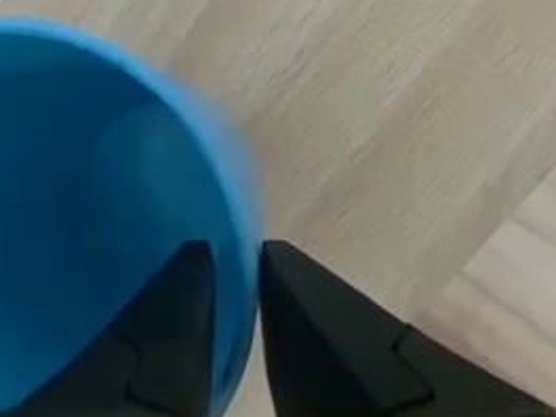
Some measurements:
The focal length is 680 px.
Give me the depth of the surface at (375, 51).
roughly 203 mm

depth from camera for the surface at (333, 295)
roughly 86 mm

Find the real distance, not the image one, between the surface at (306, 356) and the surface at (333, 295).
roughly 8 mm

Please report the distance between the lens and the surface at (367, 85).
roughly 204 mm

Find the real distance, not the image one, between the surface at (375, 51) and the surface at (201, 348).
roughly 147 mm

